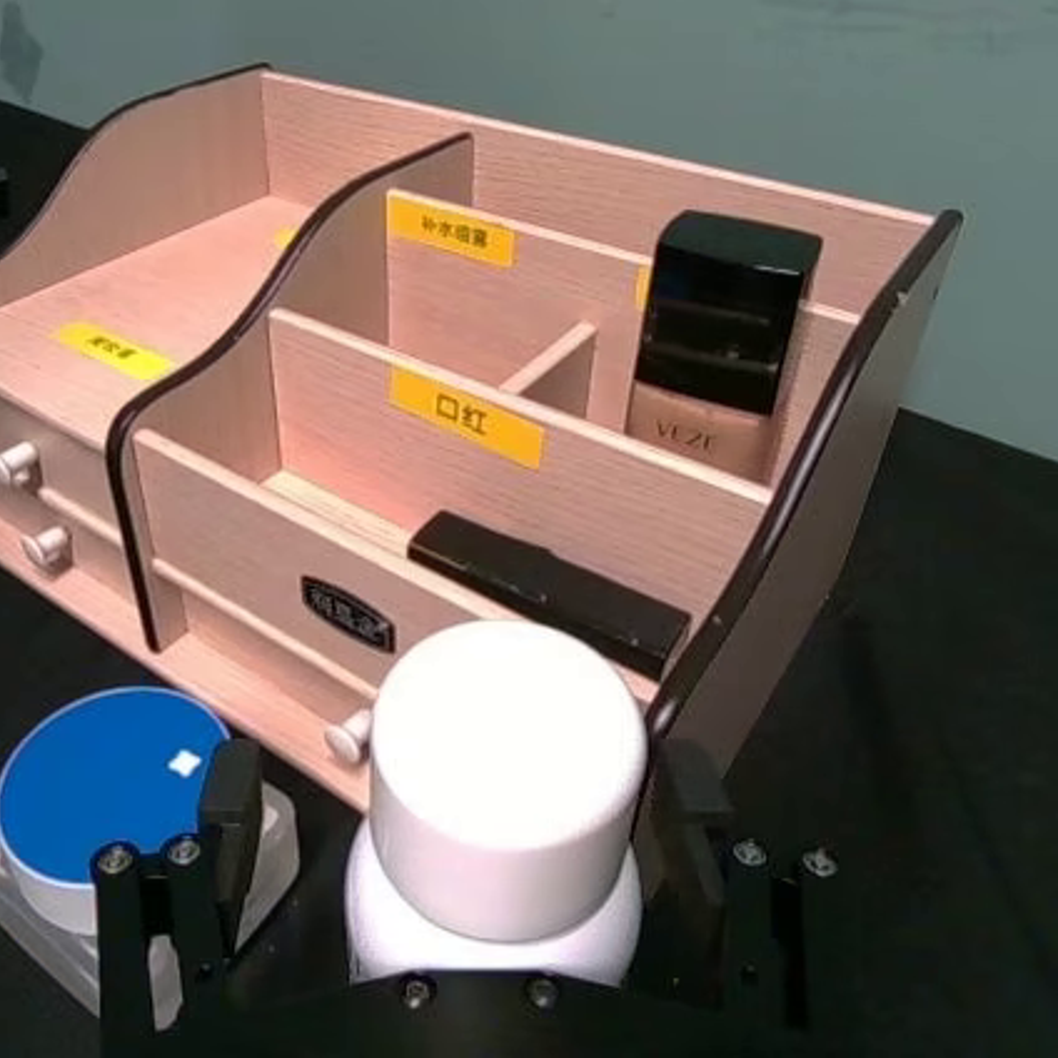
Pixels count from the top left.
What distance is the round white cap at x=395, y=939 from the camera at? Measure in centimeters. 14 centimeters
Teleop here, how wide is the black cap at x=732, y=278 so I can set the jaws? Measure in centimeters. 4 centimeters
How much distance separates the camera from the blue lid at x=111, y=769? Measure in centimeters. 22 centimeters
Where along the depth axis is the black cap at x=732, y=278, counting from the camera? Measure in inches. 9 inches
